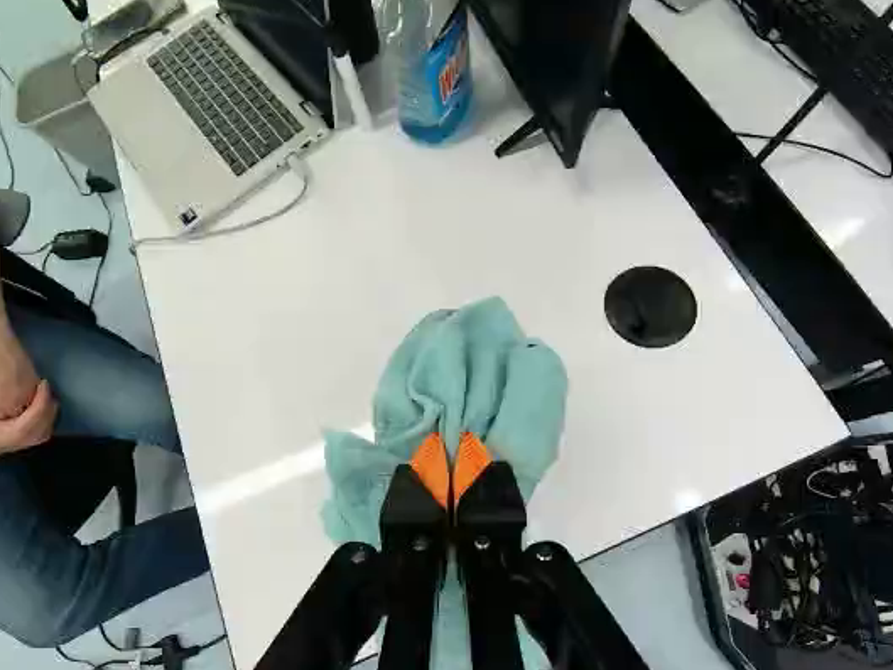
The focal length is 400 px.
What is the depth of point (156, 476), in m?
1.227
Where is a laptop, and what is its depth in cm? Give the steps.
Position in the image: (201, 112)
Edges: (133, 165), (270, 63)
Apparent size = √((270 − 133)² + (165 − 63)²) = 171 px
Real size ≈ 22.2 cm
Depth = focal length × real size ÷ apparent size = 400 × 22.2 ÷ 171 = 51.9 cm
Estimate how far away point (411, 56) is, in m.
0.390
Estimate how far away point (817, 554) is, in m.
0.855
